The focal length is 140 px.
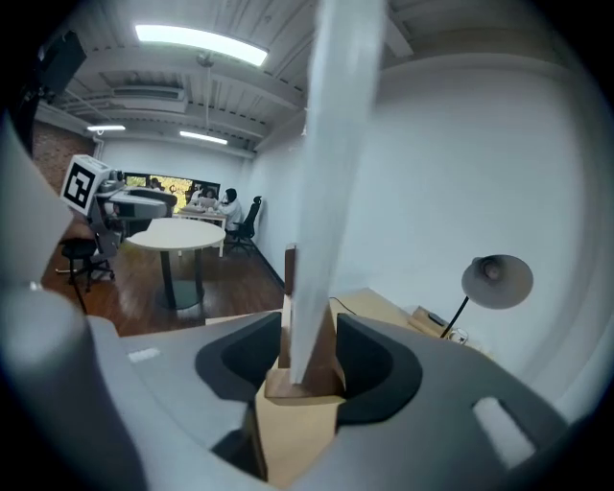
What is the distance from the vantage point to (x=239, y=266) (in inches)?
91.15

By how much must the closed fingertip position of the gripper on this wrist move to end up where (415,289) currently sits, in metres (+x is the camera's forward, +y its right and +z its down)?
(0.631, 0.636, 0.215)

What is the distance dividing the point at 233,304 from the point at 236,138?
5.269 metres

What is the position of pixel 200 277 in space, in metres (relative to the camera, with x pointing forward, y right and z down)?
(1.397, -1.251, 0.378)

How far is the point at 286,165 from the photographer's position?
220.2cm

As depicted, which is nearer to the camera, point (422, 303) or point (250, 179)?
point (422, 303)

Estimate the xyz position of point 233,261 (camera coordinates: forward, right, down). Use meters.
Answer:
(2.415, -1.373, 0.304)

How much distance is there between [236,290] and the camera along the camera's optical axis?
1698mm

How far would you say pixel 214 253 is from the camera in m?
2.469

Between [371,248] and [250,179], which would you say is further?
[250,179]

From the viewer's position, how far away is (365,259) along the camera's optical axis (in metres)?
1.047

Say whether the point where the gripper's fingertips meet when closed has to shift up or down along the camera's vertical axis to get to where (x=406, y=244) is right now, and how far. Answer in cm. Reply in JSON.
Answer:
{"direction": "up", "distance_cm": 5.5}

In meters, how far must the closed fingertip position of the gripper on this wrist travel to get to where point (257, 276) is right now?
2.262

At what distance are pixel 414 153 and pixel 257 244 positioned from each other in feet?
10.228

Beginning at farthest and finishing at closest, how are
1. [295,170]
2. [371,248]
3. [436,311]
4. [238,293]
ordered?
[295,170] → [238,293] → [371,248] → [436,311]

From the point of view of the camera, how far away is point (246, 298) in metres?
1.607

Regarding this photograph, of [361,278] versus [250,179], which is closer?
[361,278]

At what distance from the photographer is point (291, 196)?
6.614 ft

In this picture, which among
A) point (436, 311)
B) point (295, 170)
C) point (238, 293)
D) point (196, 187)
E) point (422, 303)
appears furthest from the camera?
point (196, 187)

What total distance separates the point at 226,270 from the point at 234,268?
6.36 inches

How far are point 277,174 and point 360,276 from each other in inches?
89.60

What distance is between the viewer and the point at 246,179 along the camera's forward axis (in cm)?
441.5

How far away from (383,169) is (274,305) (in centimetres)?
175.7

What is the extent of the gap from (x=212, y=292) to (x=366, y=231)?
1798mm

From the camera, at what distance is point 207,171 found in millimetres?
3979

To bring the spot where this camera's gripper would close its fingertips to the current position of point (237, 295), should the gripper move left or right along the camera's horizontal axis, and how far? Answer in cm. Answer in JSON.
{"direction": "left", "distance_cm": 88.0}

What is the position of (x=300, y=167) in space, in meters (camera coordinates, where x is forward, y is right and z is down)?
(1.837, -0.131, -1.047)
